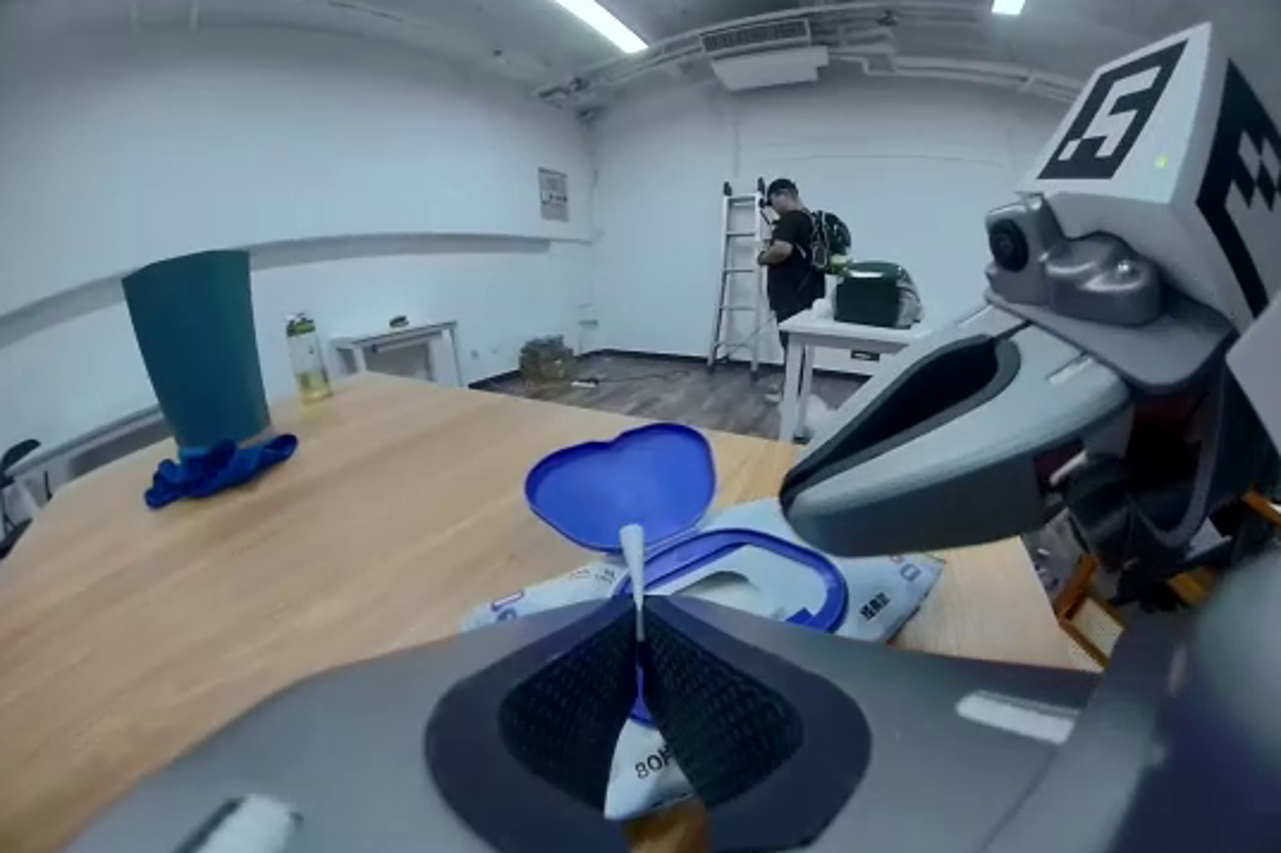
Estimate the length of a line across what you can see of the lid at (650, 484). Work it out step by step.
Real span: about 9.8 cm
Opposite edges: (538, 516), (713, 467)
Apparent span = sqrt((713 - 538)^2 + (516 - 467)^2) = 182 px
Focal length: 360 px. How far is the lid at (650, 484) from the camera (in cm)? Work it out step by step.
Distance from the camera = focal length * real span / apparent span = 360 * 9.8 / 182 = 19.4 cm
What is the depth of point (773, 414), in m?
2.46
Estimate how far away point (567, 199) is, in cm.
368.3
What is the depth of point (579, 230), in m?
3.94
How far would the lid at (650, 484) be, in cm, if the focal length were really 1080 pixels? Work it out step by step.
Distance from the camera = focal length * real span / apparent span = 1080 * 9.8 / 182 = 58.2 cm
